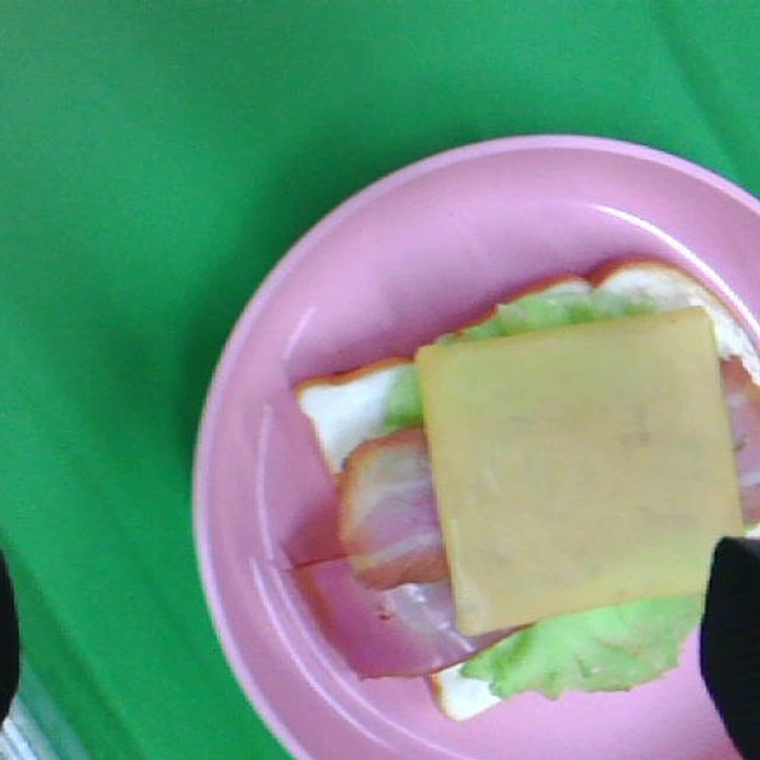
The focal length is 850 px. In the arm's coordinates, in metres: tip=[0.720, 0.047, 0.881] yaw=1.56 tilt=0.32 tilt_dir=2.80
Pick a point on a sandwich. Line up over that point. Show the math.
Sandwich: at (542, 472)
Spot straight below the gripper: (300, 454)
Error right in the picture ≈ 0.068 m
Error up in the picture ≈ -0.001 m
Picture right, in the arm's axes = (cos(yaw), sin(yaw)) = (cos(1.56), sin(1.56)) = (0.011, 1.000)
Picture up, in the arm's axes = (-sin(yaw), cos(yaw)) = (-1.000, 0.011)
Move = error right × picture right + error up × picture up = 0.068 × (0.011, 1.000) + (-0.001) × (-1.000, 0.011) = (0.002, 0.068) m
New position = tip + move = (0.720, 0.047) + (0.002, 0.068) = (0.722, 0.115) m
Distance to move = √(0.002² + 0.068²) = 0.068 m
Already lined up (within 0.02 m)? 0.068 ≥ 0.02, so no
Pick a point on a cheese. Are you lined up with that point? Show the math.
Cheese: at (580, 443)
Spot straight below the gripper: (300, 454)
Error right in the picture ≈ 0.079 m
Error up in the picture ≈ 0.007 m
Picture right, in the arm's axes = (cos(yaw), sin(yaw)) = (cos(1.56), sin(1.56)) = (0.011, 1.000)
Picture up, in the arm's axes = (-sin(yaw), cos(yaw)) = (-1.000, 0.011)
Move = error right × picture right + error up × picture up = 0.079 × (0.011, 1.000) + 0.007 × (-1.000, 0.011) = (-0.006, 0.079) m
New position = tip + move = (0.720, 0.047) + (-0.006, 0.079) = (0.714, 0.126) m
Distance to move = √((-0.006)² + 0.079²) = 0.079 m
Lined up (within 0.02 m)? 0.079 ≥ 0.02, so no
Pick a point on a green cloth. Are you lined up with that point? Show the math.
Green cloth: at (56, 190)
Spot straight below the gripper: (300, 454)
Error right in the picture ≈ -0.073 m
Error up in the picture ≈ 0.077 m
Picture right, in the arm's axes = (cos(yaw), sin(yaw)) = (cos(1.56), sin(1.56)) = (0.011, 1.000)
Picture up, in the arm's axes = (-sin(yaw), cos(yaw)) = (-1.000, 0.011)
Move = error right × picture right + error up × picture up = -0.073 × (0.011, 1.000) + 0.077 × (-1.000, 0.011) = (-0.078, -0.072) m
New position = tip + move = (0.720, 0.047) + (-0.078, -0.072) = (0.642, -0.025) m
Distance to move = √((-0.078)² + (-0.072)²) = 0.106 m
Lined up (within 0.02 m)? 0.106 ≥ 0.02, so no
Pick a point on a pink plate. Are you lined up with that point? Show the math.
Pink plate: at (476, 221)
Spot straight below the gripper: (300, 454)
Error right in the picture ≈ 0.051 m
Error up in the picture ≈ 0.072 m
Picture right, in the arm's axes = (cos(yaw), sin(yaw)) = (cos(1.56), sin(1.56)) = (0.011, 1.000)
Picture up, in the arm's axes = (-sin(yaw), cos(yaw)) = (-1.000, 0.011)
Move = error right × picture right + error up × picture up = 0.051 × (0.011, 1.000) + 0.072 × (-1.000, 0.011) = (-0.071, 0.052) m
New position = tip + move = (0.720, 0.047) + (-0.071, 0.052) = (0.649, 0.099) m
Distance to move = √((-0.071)² + 0.052²) = 0.088 m
Lined up (within 0.02 m)? 0.088 ≥ 0.02, so no
